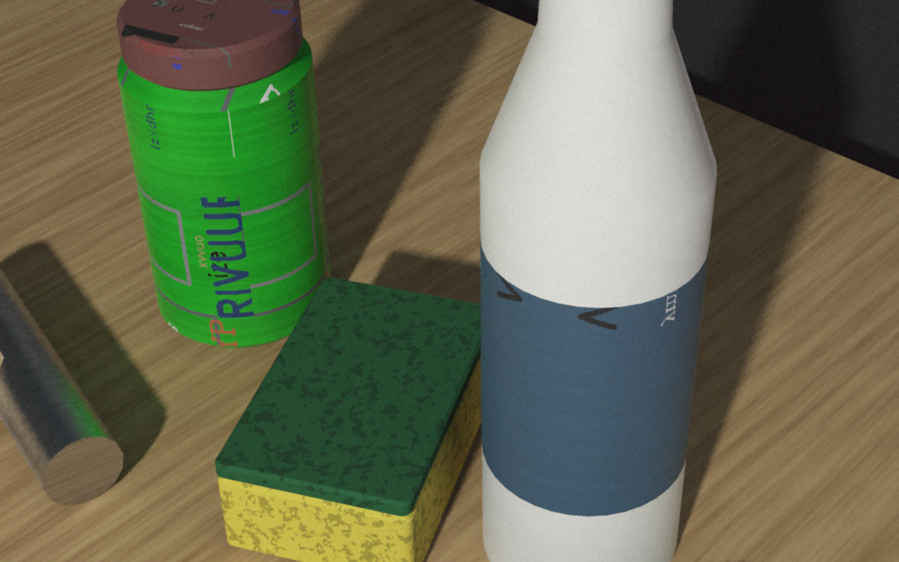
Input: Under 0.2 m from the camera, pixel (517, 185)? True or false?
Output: false
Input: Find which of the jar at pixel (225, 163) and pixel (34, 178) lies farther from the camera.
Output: pixel (34, 178)
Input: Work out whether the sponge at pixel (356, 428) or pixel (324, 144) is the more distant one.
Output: pixel (324, 144)
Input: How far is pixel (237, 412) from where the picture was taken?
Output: approximately 0.516 m
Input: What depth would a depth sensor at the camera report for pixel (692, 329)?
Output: approximately 0.398 m
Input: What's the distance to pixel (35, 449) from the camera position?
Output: approximately 0.475 m
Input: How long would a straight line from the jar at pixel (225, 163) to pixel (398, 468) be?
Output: approximately 0.117 m
